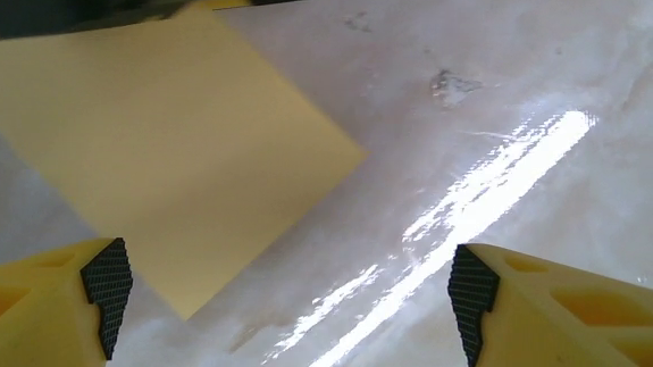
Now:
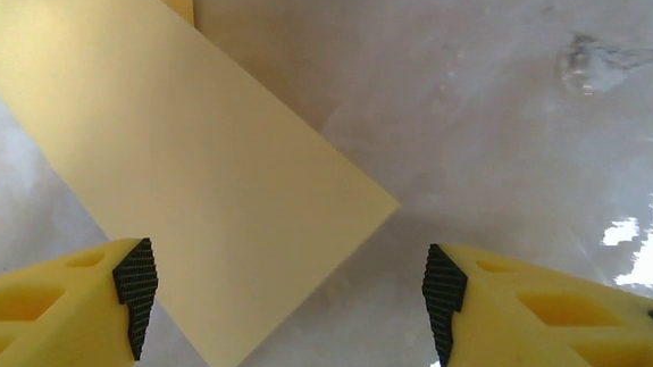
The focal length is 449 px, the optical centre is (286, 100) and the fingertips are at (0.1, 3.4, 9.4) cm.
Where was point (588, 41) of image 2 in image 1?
[448, 73]
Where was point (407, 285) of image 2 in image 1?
[335, 231]
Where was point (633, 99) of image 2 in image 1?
[468, 109]
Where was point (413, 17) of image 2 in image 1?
[346, 47]
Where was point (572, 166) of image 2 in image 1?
[435, 148]
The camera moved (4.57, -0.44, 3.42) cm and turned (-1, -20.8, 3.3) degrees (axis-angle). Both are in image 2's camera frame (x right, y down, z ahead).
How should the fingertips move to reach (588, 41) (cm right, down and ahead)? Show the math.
Match in image 1: (448, 73)
Lens distortion: small
Without the rotation = (448, 73) rotated by (1, 20.8, -3.3) degrees = (669, 41)
Parallax in x = 669 − 588 = 81 px
Pixels from centre = 669 − 286 = 383 px
Depth = (focal length × move right − pixels from centre × move ahead) / parallax = (449 × 4.57 − 383 × 3.42) / 81 = (2051.93 − 1309.86) / 81 = 742.07 / 81 = 9.2 cm
Right of the camera = (x − centre x) × depth / focal length = (588 − 286) × 9.2 / 449 = 6.2 cm
Down from the camera = (y − centre y) × depth / focal length = (41 − 100) × 9.2 / 449 = -1.2 cm
Offset = (right, down, depth) − fingertips = (6.2, -1.2, 9.2) − (0.1, 3.4, 9.4) = (6.1, -4.6, -0.2) cm
Between the fingers? no
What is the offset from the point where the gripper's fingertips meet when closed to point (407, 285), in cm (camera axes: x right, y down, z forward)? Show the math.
Match in image 1: (335, 231)
Lens distortion: small
Without the rotation = (335, 231) rotated by (1, 20.8, -3.3) degrees = (523, 229)
Parallax in x = 523 − 407 = 116 px
Pixels from centre = 523 − 286 = 237 px
Depth = (focal length × move right − pixels from centre × move ahead) / parallax = (449 × 4.57 − 237 × 3.42) / 116 = (2051.93 − 810.54) / 116 = 1241.39 / 116 = 10.7 cm
Right of the camera = (x − centre x) × depth / focal length = (407 − 286) × 10.7 / 449 = 2.9 cm
Down from the camera = (y − centre y) × depth / focal length = (285 − 100) × 10.7 / 449 = 4.4 cm
Offset = (right, down, depth) − fingertips = (2.9, 4.4, 10.7) − (0.1, 3.4, 9.4) = (2.8, 1.0, 1.3) cm
Between the fingers? maybe
